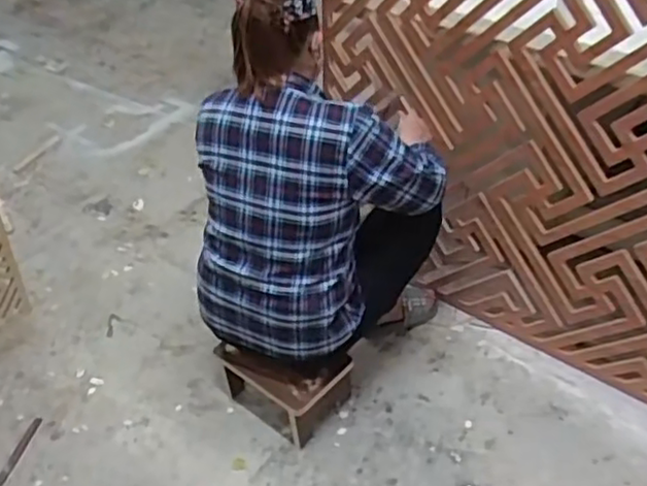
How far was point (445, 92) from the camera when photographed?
1655 millimetres

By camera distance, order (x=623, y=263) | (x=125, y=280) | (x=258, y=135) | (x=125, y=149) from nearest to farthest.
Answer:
(x=258, y=135)
(x=623, y=263)
(x=125, y=280)
(x=125, y=149)

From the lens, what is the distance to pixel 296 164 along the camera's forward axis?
1321 mm

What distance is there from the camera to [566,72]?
1440mm

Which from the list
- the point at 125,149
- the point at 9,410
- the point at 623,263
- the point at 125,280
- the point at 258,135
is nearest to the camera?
the point at 258,135

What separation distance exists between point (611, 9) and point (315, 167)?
622mm

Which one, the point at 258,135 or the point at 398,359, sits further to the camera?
the point at 398,359

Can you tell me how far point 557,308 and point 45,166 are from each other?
6.525 ft

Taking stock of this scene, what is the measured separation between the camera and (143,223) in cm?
230.3

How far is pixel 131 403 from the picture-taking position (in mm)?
1737

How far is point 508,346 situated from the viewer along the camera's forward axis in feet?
5.891

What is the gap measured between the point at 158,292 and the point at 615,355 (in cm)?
125.4

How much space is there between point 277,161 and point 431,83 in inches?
21.17

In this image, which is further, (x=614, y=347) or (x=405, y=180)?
(x=614, y=347)

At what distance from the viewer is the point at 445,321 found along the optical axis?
73.54 inches

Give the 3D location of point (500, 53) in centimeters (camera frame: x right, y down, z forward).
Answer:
(37.7, -40.3, 151.6)

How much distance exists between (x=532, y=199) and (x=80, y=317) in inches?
50.15

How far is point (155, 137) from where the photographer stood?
2.697m

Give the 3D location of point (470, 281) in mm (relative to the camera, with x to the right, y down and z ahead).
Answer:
(394, 103, 1889)

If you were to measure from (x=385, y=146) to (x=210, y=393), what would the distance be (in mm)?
793

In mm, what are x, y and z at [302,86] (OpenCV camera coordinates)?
(-41, -301, 1364)

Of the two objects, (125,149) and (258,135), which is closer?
(258,135)

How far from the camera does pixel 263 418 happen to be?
1678 mm
